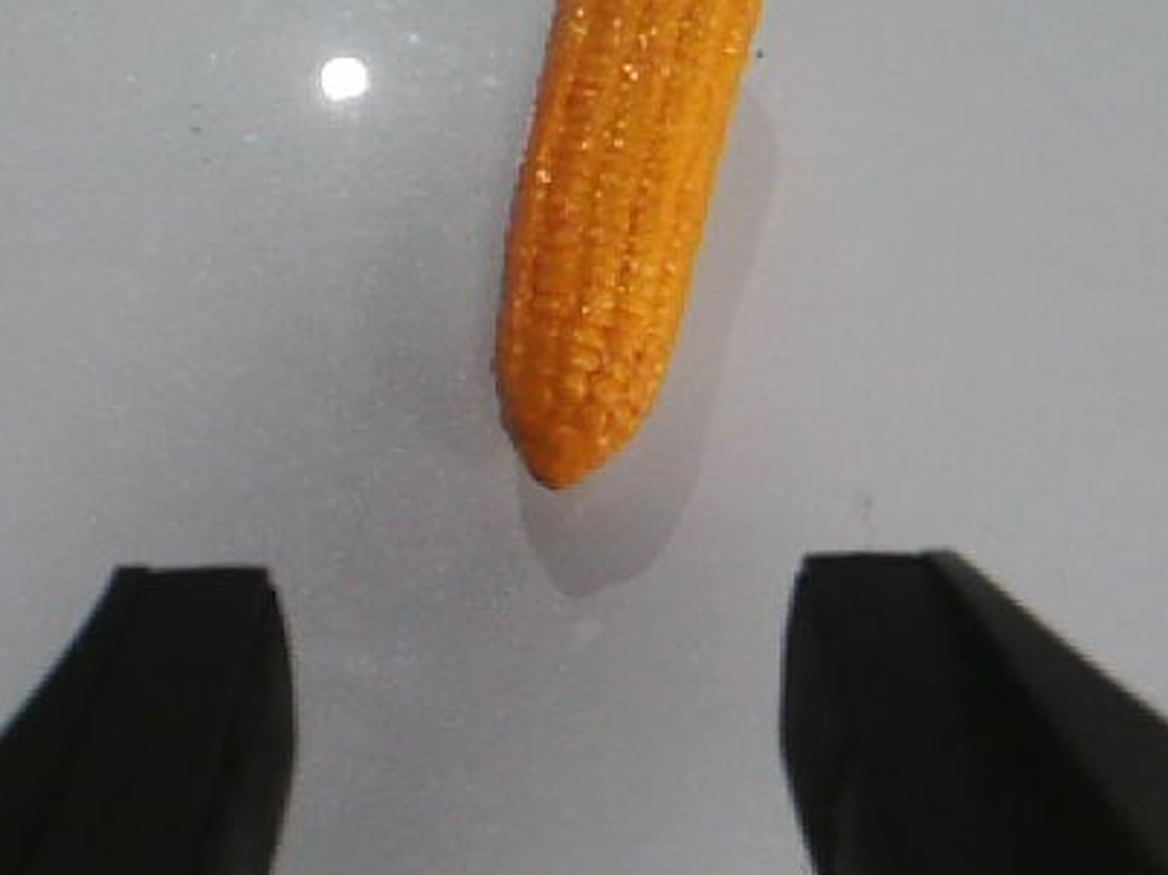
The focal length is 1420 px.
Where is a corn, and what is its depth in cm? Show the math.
Pixel: (659, 1)
Edges: (523, 172), (702, 218)
Size in pixels = √((702 - 523)² + (218 - 172)²) = 185 px
Actual size ≈ 4.0 cm
Distance = focal length × actual size / size in pixels = 1420 × 4.0 / 185 = 30.7 cm
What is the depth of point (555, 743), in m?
0.291
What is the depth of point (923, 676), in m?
0.098
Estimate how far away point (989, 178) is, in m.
0.343
